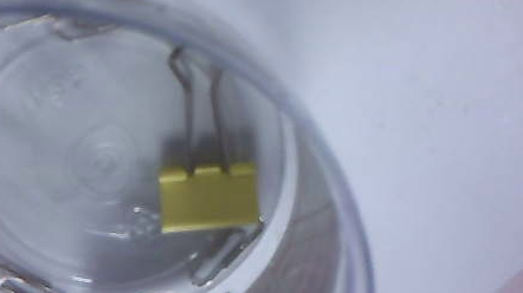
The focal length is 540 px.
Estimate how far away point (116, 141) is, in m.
0.140
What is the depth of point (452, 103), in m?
0.145
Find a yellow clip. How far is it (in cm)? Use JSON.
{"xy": [211, 199], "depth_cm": 13.7}
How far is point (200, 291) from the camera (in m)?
0.153
